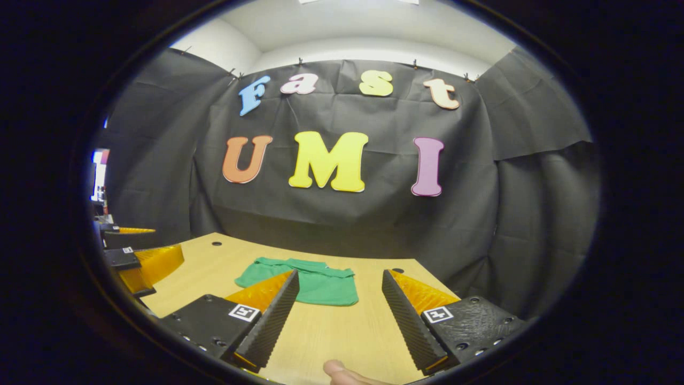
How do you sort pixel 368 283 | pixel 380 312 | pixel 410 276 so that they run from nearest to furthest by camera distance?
pixel 380 312, pixel 368 283, pixel 410 276

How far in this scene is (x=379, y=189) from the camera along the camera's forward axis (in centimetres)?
74.1

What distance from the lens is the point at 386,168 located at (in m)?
0.745

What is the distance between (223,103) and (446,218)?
1603 millimetres

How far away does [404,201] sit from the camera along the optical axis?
73.3cm

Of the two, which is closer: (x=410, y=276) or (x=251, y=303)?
(x=251, y=303)

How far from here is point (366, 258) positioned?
0.803 metres

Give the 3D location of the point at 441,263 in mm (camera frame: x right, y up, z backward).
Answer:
(498, -379, -708)

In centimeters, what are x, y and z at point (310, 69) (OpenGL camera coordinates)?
(-22.1, 96.8, -81.5)

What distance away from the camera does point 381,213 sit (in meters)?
0.745

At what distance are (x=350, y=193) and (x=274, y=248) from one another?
0.484 metres

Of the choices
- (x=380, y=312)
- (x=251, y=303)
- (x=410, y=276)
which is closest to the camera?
(x=251, y=303)

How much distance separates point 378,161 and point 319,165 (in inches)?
10.49

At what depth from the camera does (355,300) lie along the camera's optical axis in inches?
16.54

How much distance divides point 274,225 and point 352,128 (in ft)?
2.157

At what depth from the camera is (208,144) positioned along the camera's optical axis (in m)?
0.784

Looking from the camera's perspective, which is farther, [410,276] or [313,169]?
[313,169]

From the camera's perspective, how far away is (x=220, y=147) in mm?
801

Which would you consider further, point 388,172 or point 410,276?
point 388,172

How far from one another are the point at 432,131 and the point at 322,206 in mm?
702

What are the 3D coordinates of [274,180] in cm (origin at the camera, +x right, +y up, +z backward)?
(-33.5, 9.4, -78.3)

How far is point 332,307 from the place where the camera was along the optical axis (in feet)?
1.249

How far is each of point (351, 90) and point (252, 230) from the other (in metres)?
1.026
